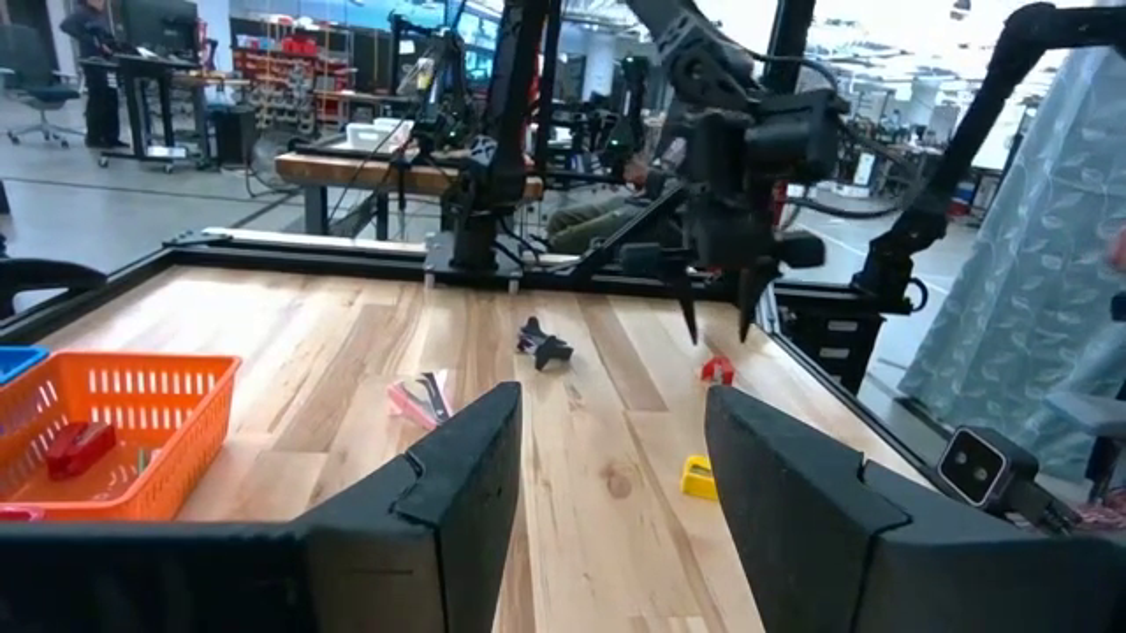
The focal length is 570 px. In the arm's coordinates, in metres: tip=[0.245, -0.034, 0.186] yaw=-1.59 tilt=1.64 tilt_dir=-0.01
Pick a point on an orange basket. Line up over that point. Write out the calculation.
Orange basket: pixel (153, 394)
Spot straight below the gripper: below the picture
Offset right in the picture ≈ -0.274 m
Offset up in the picture ≈ 0.248 m
Picture right, in the arm's axes = (cos(yaw), sin(yaw)) = (cos(-1.59), sin(-1.59)) = (-0.019, -1.000)
Picture up, in the arm's axes = (-sin(yaw), cos(yaw)) = (1.000, -0.019)
Move = offset right × picture right + offset up × picture up = -0.274 × (-0.019, -1.000) + 0.248 × (1.000, -0.019) = (0.253, 0.269) m
Target = tip + move = (0.245, -0.034) + (0.253, 0.269) = (0.498, 0.235) m
Length of the move = √(0.253² + 0.269²) = 0.369 m
Lined up before moving (within 0.02 m)? 0.369 ≥ 0.02, so no
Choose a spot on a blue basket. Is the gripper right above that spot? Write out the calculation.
Blue basket: pixel (18, 357)
Spot straight below the gripper: below the picture
Offset right in the picture ≈ -0.338 m
Offset up in the picture ≈ 0.228 m
Picture right, in the arm's axes = (cos(yaw), sin(yaw)) = (cos(-1.59), sin(-1.59)) = (-0.019, -1.000)
Picture up, in the arm's axes = (-sin(yaw), cos(yaw)) = (1.000, -0.019)
Move = offset right × picture right + offset up × picture up = -0.338 × (-0.019, -1.000) + 0.228 × (1.000, -0.019) = (0.234, 0.334) m
Target = tip + move = (0.245, -0.034) + (0.234, 0.334) = (0.479, 0.300) m
Length of the move = √(0.234² + 0.334²) = 0.408 m
Lined up (within 0.02 m)? 0.408 ≥ 0.02, so no
